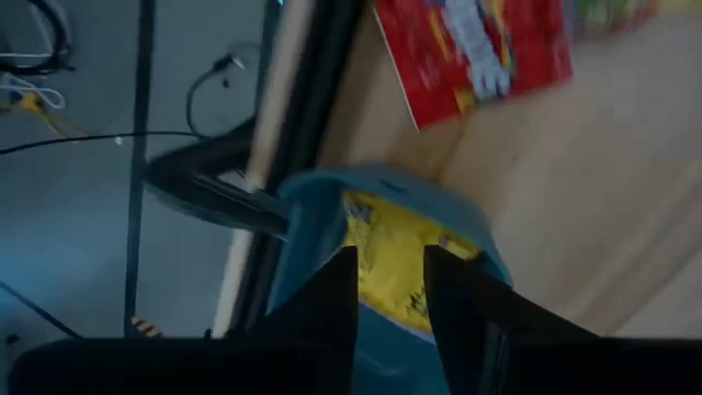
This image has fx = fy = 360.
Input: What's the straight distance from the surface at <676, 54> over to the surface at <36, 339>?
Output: 339.6 centimetres
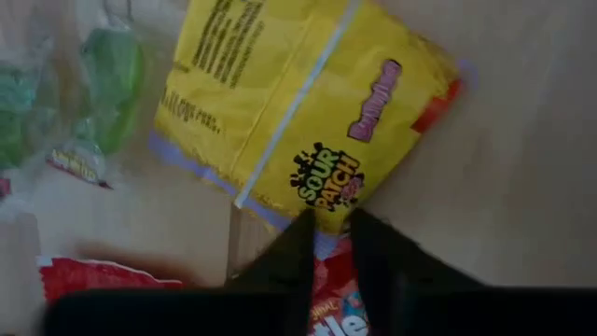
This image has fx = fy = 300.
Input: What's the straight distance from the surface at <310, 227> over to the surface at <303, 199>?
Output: 0.9 centimetres
